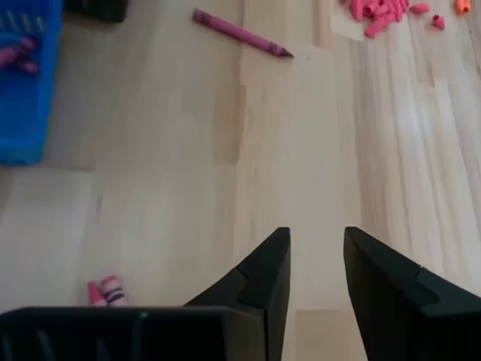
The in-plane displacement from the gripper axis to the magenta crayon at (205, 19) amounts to 8.2 cm left and 8.8 cm up.
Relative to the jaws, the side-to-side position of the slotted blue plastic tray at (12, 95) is 18.3 cm left.
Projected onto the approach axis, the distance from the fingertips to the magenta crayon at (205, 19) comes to 20.6 cm.
